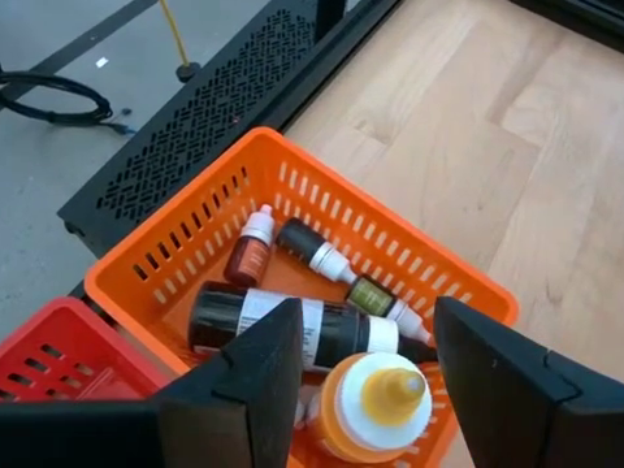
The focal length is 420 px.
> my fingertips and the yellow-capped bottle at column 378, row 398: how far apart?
2.5 centimeters.
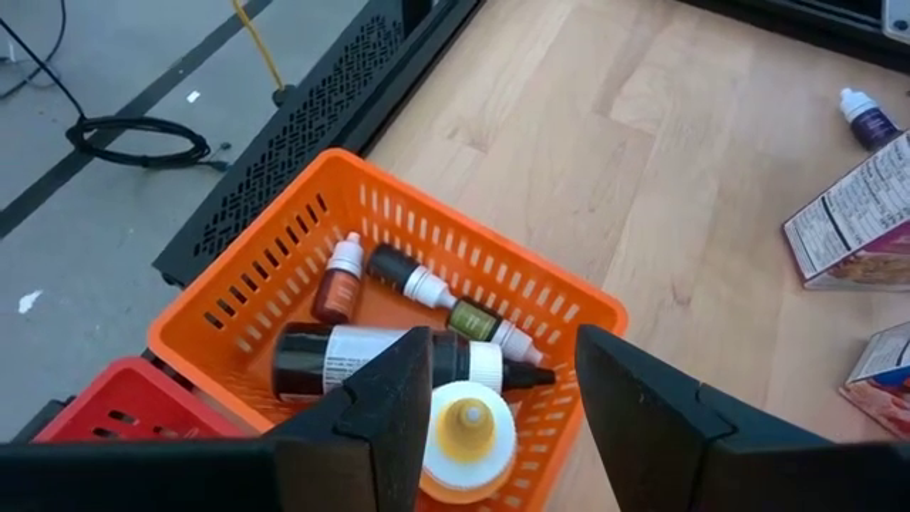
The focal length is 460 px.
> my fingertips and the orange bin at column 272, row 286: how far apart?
13.9 centimeters.
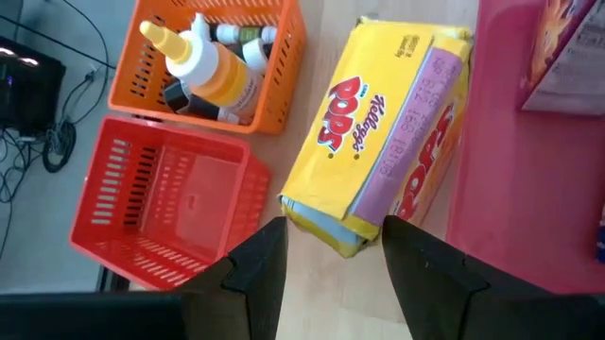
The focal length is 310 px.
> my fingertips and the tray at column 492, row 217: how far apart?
12.6 centimeters.
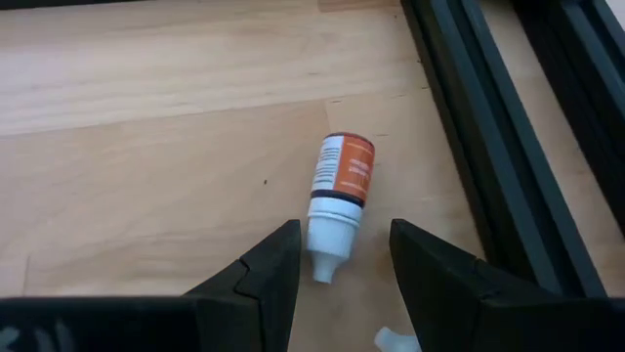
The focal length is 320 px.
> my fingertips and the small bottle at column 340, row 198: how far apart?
1.4 centimeters.
